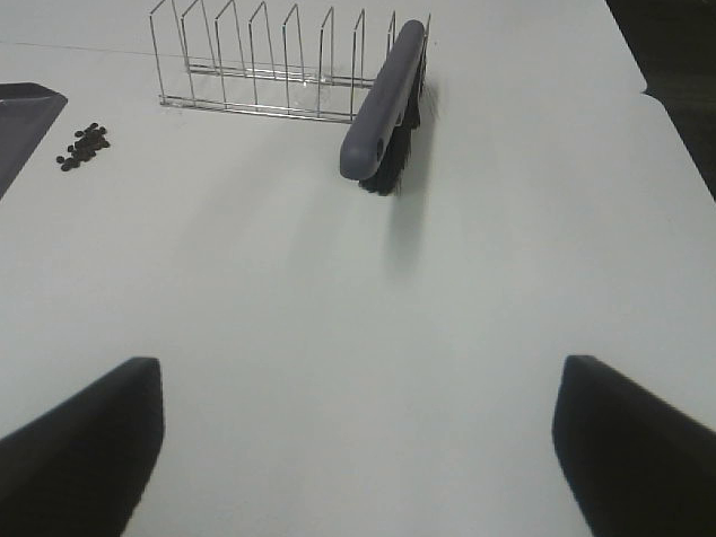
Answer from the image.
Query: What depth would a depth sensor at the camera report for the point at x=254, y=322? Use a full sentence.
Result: The camera sees the point at x=254, y=322 at a depth of 45.1 centimeters.
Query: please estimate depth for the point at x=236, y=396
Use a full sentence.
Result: Relative to the camera, the point at x=236, y=396 sits at a depth of 40.8 centimeters.
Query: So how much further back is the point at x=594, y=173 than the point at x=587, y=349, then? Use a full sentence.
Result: The depth offset of the point at x=594, y=173 relative to the point at x=587, y=349 is 15.0 centimeters.
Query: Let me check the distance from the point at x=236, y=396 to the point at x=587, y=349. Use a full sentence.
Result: The straight-line distance between the point at x=236, y=396 and the point at x=587, y=349 is 26.9 centimeters.
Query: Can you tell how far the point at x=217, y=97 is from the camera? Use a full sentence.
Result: The distance between the lens and the point at x=217, y=97 is 67.0 centimeters.
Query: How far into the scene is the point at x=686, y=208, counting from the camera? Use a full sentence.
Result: Looking through the camera, the point at x=686, y=208 is about 56.0 centimeters away.
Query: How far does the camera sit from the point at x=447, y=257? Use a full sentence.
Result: The point at x=447, y=257 lies at roughly 50.5 centimeters from the camera.
